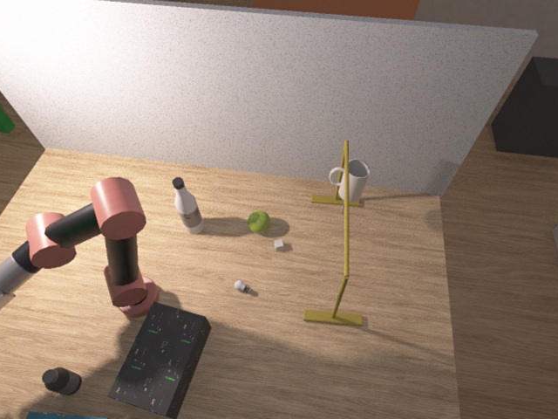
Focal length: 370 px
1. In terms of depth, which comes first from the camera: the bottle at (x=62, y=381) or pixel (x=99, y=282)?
the bottle at (x=62, y=381)
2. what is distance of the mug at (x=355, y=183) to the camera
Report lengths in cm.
around 98.7 centimetres
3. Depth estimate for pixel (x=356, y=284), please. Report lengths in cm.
around 108.3 centimetres
